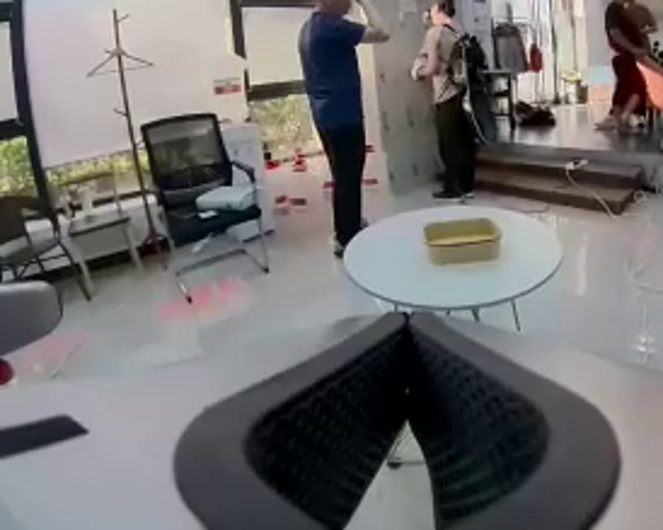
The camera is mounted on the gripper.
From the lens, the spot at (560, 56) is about 4.2 metres away.
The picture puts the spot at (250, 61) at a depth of 2.8 metres.
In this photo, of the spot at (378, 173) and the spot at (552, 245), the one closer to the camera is the spot at (552, 245).
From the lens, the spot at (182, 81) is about 2.6 metres away.
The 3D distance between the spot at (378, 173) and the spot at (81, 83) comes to 2.5 metres.
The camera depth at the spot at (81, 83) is 2.3 metres.
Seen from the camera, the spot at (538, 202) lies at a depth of 2.5 metres.
